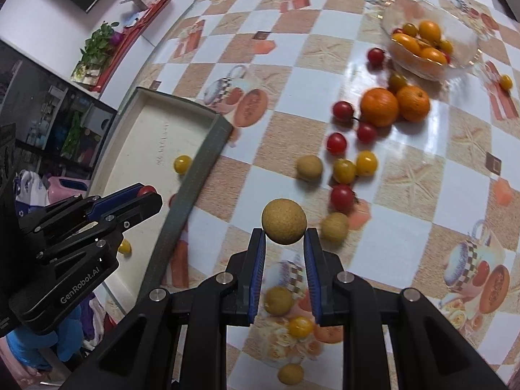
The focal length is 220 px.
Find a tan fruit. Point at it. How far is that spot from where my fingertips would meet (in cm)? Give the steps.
Where the fingertips would meet: pixel (285, 241), depth ≈ 12.9 cm
Tan fruit: pixel (283, 219), depth ≈ 11.5 cm
Ahead = object depth - fingertip depth = 11.5 - 12.9 = -1.4 cm
Right of the fingertips ≈ -0.1 cm
Down from the fingertips ≈ -1.6 cm
Distance = sqrt(ahead^2 + right^2 + down^2) = sqrt((-1.4)^2 + (-0.1)^2 + (-1.6)^2) = 2.1 cm
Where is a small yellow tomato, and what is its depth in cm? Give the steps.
Location: (365, 164)
Opposite edges: (366, 150), (366, 176)
Apparent size = 176 - 150 = 26 px
True size ≈ 2.3 cm
Distance from the camera = focal length * true size / apparent size = 220 * 2.3 / 26 = 19.5 cm
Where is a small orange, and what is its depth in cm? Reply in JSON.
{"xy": [414, 99], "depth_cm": 17.0}
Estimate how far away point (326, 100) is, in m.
0.23
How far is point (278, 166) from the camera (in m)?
0.22
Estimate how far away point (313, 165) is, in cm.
19.3
